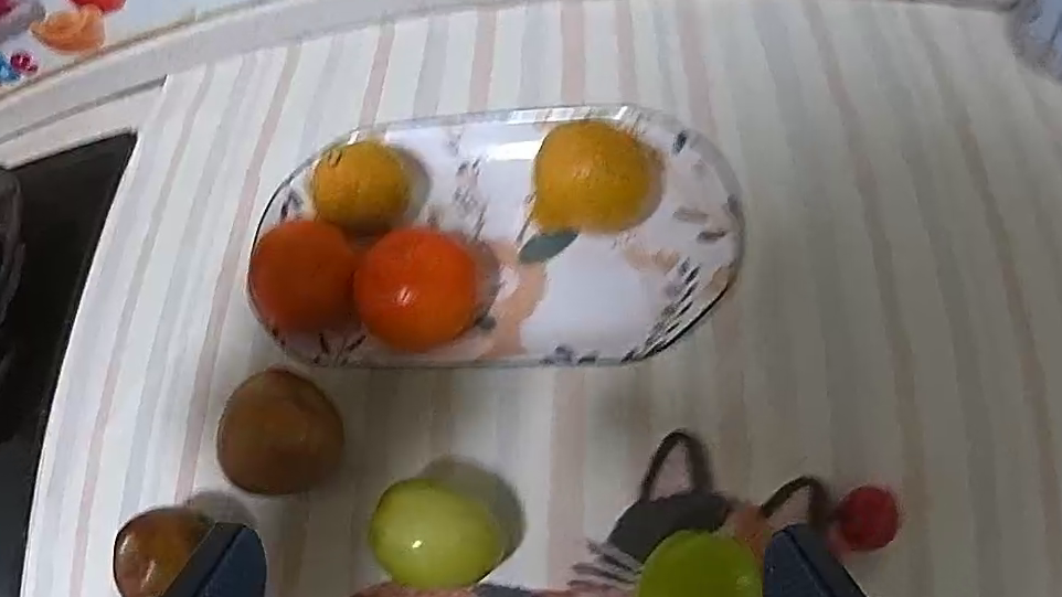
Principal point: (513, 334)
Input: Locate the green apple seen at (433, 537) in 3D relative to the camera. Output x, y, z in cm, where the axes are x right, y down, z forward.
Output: [-3.3, 8.3, 28.2]
